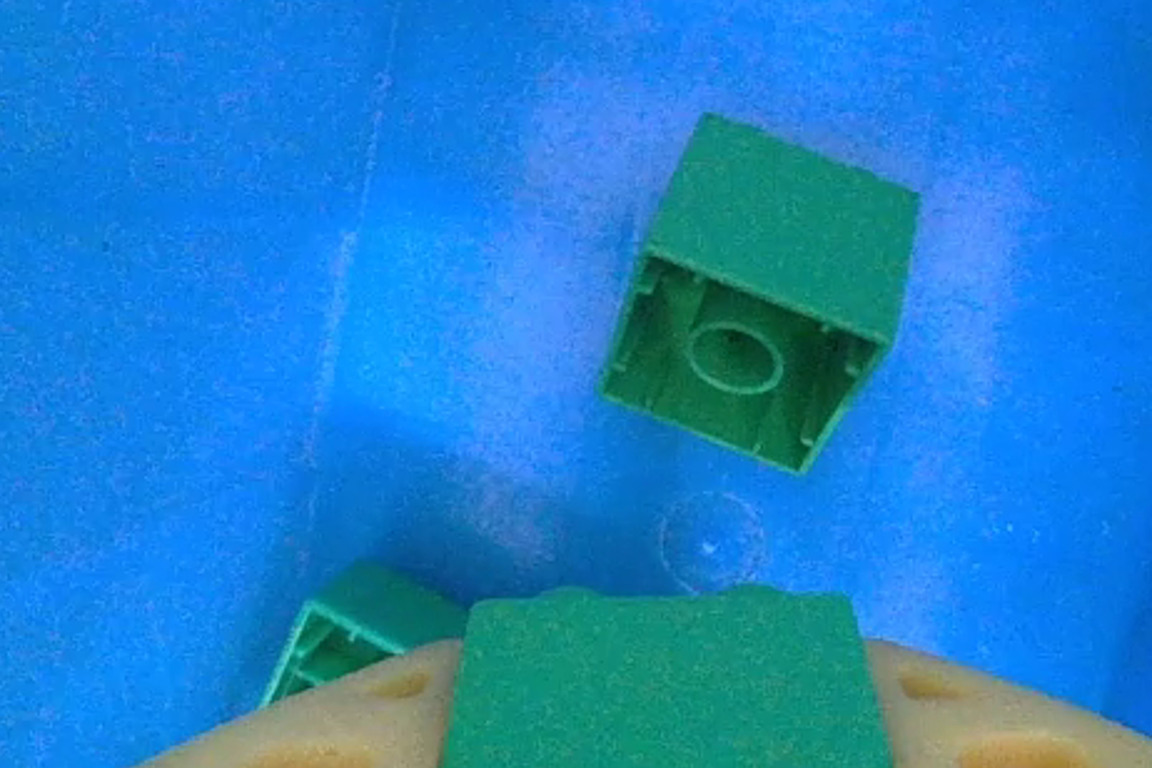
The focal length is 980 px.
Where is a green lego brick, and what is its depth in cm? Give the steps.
Position in the image: (664, 761)
Edge pixels: (445, 758), (891, 758)
Apparent size = 891 - 445 = 446 px
Real size ~ 3.2 cm
Depth = focal length * real size / apparent size = 980 * 3.2 / 446 = 7.0 cm
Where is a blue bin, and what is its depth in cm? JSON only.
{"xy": [280, 71], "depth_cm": 11.7}
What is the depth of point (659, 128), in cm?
14.3
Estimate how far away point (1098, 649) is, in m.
0.14
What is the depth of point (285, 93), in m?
0.12
